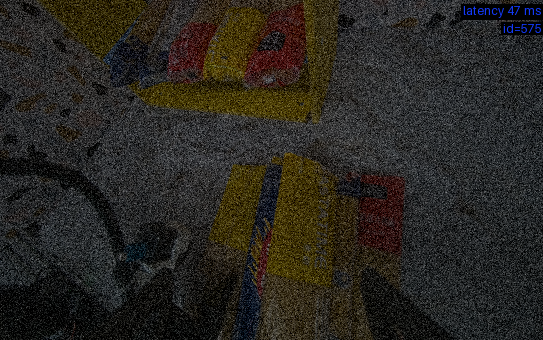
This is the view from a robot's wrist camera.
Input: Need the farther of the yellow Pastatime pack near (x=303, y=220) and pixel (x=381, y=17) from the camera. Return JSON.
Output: {"answer": "pixel (x=381, y=17)"}
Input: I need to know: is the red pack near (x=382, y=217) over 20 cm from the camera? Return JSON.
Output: {"answer": true}
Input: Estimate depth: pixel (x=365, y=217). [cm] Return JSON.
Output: {"answer_cm": 26.7}
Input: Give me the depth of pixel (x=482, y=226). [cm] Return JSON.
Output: {"answer_cm": 25.6}
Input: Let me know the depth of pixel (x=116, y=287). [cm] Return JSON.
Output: {"answer_cm": 36.0}
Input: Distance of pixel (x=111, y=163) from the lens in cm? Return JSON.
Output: {"answer_cm": 51.1}
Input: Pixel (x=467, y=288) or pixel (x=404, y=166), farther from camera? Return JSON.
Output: {"answer": "pixel (x=404, y=166)"}
